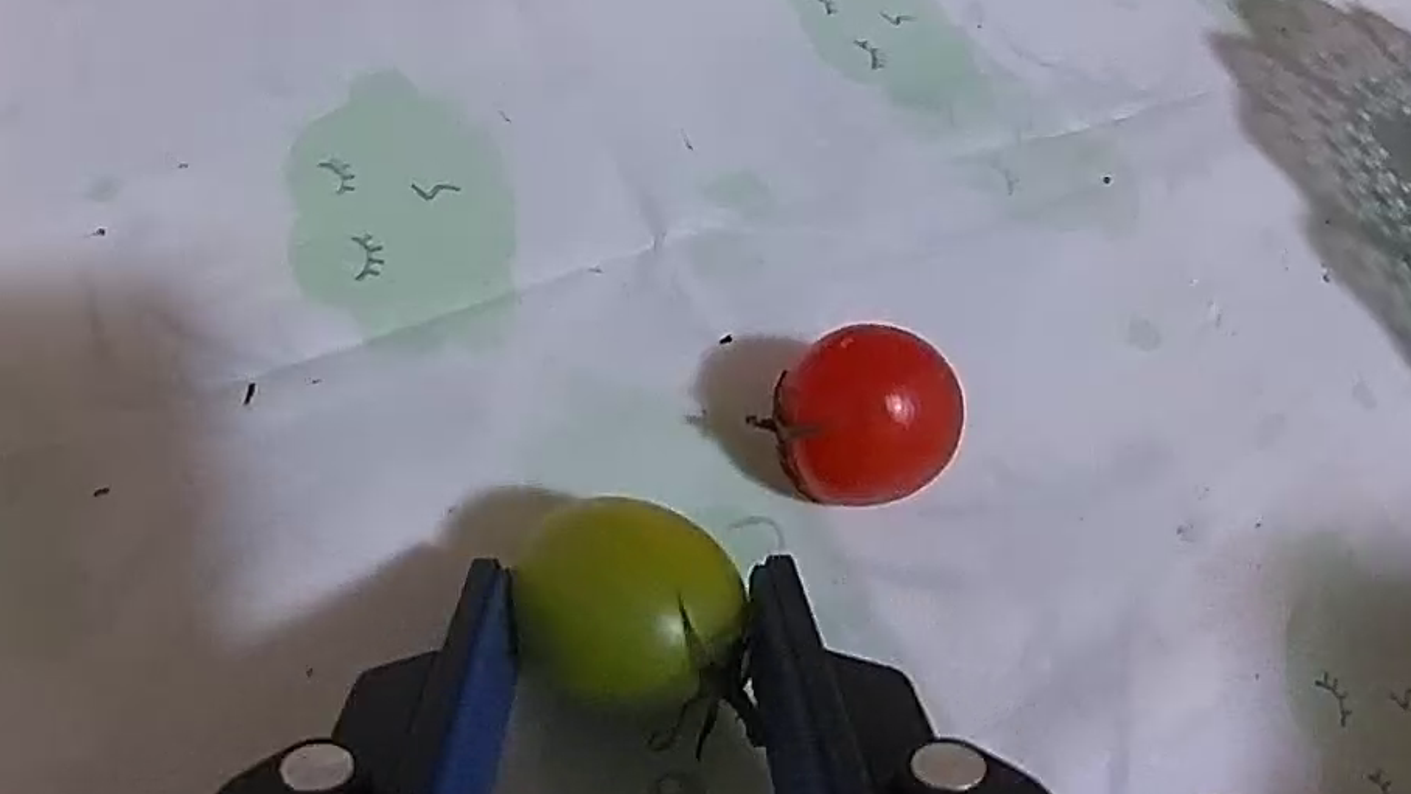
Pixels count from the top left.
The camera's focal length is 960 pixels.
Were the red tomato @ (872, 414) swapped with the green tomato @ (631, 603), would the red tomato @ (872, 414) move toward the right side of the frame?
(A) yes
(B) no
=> B
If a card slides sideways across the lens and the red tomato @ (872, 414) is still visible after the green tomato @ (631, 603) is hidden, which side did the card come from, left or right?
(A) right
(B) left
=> B
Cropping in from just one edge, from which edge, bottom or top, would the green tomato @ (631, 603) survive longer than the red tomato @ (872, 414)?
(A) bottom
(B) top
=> B
